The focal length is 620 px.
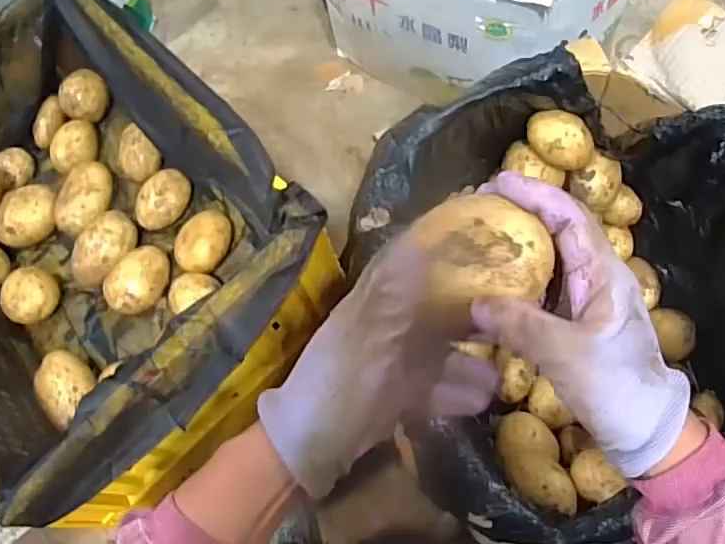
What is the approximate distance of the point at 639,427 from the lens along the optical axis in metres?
0.28

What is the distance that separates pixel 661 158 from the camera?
67.4cm

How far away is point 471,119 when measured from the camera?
2.126 feet

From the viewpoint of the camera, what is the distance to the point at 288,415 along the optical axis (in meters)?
0.30

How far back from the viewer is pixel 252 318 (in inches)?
19.14

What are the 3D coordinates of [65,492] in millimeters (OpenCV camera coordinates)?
(-268, 194, 477)

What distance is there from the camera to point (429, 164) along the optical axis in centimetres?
65.2

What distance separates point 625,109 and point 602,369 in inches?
19.57

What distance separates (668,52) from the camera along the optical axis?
592mm

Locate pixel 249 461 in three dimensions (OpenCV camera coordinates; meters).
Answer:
(-0.058, 0.096, 0.300)

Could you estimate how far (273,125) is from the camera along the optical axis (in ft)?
3.60

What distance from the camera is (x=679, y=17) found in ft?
1.94

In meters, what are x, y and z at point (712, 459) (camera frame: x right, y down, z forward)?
(0.178, 0.097, 0.269)
